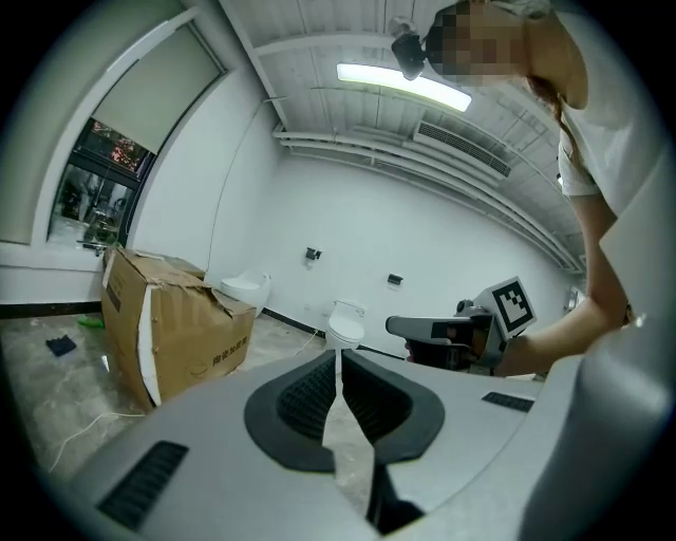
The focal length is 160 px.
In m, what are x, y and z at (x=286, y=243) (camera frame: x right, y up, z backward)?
(-0.712, 0.399, -2.175)

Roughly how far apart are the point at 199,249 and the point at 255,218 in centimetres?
98.3

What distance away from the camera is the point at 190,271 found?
38.97 inches

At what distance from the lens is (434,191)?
1954 millimetres

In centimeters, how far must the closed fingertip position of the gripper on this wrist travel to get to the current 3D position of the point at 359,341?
132.5

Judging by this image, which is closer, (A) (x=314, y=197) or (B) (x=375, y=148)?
(B) (x=375, y=148)

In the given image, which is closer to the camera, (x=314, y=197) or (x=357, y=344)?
(x=357, y=344)

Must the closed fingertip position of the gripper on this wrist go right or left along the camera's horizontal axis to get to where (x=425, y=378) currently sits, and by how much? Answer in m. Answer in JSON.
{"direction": "right", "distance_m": 0.035}

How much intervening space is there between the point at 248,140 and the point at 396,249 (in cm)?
237.6

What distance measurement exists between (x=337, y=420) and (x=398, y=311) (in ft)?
4.889

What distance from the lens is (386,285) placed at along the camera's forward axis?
6.609 ft

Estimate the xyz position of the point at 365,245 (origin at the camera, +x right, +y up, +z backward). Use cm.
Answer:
(37.7, 34.4, -206.2)

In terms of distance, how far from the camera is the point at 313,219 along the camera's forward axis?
2151mm

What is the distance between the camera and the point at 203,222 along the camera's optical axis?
139.3 cm

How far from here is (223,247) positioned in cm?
178.3

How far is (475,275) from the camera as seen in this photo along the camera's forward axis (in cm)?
187.0

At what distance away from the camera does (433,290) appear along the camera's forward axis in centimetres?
193.9

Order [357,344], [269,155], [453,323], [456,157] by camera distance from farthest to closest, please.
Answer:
[269,155] → [456,157] → [357,344] → [453,323]

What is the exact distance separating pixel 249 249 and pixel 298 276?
2.904 feet

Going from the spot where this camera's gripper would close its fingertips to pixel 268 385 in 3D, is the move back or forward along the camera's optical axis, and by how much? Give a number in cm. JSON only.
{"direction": "back", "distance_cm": 4.9}

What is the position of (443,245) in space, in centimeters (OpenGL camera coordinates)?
(145.2, 35.9, -194.6)

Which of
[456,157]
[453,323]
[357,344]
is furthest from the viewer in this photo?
[456,157]

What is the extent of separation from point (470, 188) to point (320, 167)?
7.073 ft

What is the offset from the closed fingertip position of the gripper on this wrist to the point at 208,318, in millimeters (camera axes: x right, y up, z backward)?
(-617, -169, -511)

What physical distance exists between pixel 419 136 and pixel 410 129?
0.321m

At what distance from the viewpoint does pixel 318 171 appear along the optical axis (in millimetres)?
2183

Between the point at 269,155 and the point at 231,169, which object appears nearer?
the point at 231,169
